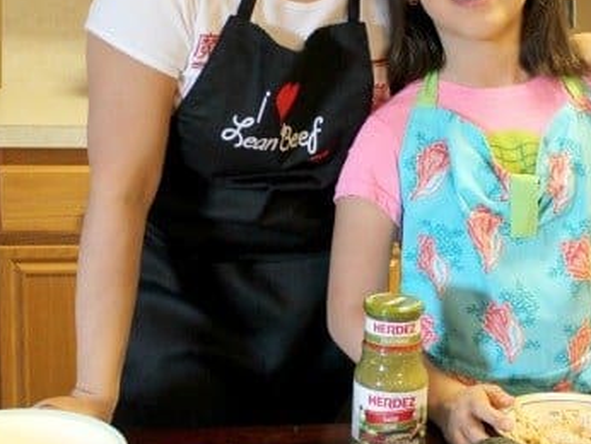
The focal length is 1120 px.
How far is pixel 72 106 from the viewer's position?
8.08 feet

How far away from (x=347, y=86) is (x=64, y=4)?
1.55m

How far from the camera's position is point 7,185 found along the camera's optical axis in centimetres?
221

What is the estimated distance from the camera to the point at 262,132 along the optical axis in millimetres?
1356

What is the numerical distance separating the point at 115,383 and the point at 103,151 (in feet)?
0.85

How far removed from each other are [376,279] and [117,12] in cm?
42

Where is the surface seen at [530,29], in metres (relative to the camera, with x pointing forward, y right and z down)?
(1.32, 0.28, -0.23)

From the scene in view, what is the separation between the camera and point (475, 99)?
129cm

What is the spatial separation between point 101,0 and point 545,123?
1.74ft

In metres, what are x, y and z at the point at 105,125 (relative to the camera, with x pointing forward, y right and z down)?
(1.28, -0.22, -0.11)

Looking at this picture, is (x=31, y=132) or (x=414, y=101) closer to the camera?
(x=414, y=101)

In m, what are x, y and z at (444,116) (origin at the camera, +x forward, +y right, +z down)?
(1.26, 0.17, -0.12)

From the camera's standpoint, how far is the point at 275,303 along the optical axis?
4.68ft

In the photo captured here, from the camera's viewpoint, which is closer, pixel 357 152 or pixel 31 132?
pixel 357 152

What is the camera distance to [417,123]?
1.27 m

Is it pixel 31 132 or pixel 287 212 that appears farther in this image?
pixel 31 132

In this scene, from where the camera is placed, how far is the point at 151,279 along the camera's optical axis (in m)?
1.44

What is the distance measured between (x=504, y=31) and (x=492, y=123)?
0.11m

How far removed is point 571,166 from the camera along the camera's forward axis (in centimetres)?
124

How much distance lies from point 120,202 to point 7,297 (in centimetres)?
109

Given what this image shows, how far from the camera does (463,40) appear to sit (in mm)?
1293
